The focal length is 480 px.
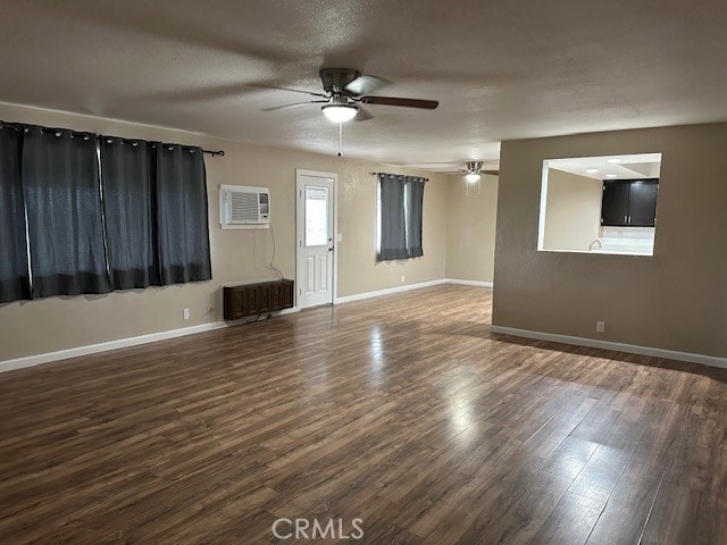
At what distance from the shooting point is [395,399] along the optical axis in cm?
390

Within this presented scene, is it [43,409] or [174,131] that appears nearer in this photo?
[43,409]

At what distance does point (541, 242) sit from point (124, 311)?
4.93 m

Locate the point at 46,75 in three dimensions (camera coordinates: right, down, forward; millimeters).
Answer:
(-2266, -1406, 3447)

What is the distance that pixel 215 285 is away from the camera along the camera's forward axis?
629 cm

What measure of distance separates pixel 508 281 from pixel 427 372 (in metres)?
2.16

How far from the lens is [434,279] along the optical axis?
10.7 metres

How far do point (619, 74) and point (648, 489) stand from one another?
2.56 meters

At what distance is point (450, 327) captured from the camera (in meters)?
6.54

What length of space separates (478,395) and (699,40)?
2792 mm

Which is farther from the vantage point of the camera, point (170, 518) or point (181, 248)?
point (181, 248)

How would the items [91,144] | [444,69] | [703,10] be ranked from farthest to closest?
[91,144] > [444,69] > [703,10]

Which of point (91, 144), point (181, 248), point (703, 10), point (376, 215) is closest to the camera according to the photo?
point (703, 10)

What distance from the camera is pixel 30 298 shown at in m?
4.54

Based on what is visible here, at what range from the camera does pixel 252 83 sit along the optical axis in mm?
3584

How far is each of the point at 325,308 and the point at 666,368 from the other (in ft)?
15.6

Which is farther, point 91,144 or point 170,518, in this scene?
point 91,144

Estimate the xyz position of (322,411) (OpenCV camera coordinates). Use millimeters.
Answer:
(-312, 1046, 3631)

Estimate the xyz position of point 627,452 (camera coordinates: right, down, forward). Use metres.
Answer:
(1.67, 1.14, 3.05)

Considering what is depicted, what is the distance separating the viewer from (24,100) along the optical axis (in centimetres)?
423

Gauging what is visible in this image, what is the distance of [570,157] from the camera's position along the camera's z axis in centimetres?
554

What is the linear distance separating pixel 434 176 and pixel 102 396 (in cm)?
801

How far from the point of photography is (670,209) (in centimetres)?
502
